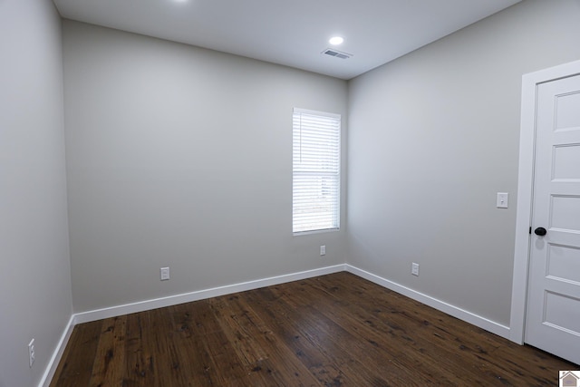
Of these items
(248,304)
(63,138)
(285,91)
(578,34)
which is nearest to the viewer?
(578,34)

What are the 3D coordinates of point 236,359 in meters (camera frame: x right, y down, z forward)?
(-0.40, 1.26, 2.16)

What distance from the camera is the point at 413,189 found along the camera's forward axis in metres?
3.21

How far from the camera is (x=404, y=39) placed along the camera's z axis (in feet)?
9.46

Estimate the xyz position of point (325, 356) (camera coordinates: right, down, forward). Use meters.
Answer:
(0.28, 1.27, 2.20)

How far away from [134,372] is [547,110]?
3609 mm

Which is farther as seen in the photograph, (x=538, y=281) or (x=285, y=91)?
(x=285, y=91)

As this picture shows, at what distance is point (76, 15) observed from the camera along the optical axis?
2.47 metres

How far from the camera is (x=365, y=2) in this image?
7.56 feet

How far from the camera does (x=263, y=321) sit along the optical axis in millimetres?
2721

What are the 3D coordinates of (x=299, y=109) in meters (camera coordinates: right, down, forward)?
(0.12, -1.11, 3.72)

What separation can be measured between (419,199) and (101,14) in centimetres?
354

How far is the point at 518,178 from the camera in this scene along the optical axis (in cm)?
232

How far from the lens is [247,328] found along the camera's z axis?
102 inches

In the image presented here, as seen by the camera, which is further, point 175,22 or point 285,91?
point 285,91

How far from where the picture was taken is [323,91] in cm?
391

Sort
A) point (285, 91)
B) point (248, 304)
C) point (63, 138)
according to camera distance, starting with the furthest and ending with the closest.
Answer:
point (285, 91) → point (248, 304) → point (63, 138)

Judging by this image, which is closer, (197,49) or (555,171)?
(555,171)

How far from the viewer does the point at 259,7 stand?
2.37 meters

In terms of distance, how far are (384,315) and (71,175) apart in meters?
3.26

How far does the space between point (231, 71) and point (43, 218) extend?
7.57 ft

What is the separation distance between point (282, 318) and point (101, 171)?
224cm

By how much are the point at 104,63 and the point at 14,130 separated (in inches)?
57.7
